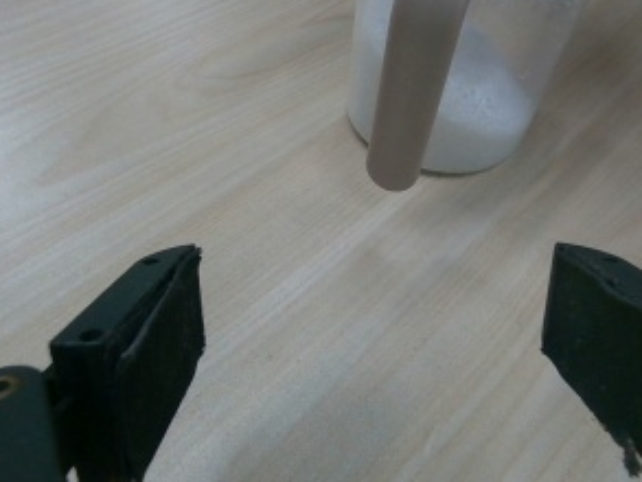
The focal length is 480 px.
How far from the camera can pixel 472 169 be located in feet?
0.62

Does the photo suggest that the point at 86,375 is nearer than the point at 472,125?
Yes

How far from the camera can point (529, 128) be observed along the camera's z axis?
215 millimetres

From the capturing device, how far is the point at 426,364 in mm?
144

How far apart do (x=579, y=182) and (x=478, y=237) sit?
58 mm

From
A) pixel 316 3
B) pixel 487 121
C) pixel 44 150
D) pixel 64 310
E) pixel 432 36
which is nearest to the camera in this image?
pixel 432 36

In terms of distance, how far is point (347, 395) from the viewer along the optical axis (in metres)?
0.14

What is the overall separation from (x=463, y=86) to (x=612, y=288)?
10.2 centimetres

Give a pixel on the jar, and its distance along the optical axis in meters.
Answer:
[465,82], 0.157 meters

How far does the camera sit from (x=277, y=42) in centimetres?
25.1

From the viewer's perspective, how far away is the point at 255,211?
0.587ft

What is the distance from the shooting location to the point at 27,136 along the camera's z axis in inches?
7.83

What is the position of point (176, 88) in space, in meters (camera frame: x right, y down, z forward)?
(-0.067, -0.071, 0.223)

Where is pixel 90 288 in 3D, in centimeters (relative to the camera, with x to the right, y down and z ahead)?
(-7.4, 1.5, 15.6)

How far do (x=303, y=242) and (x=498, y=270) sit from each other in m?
0.07

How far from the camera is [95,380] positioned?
63 millimetres

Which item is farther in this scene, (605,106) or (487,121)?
(605,106)

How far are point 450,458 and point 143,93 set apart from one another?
0.641 ft
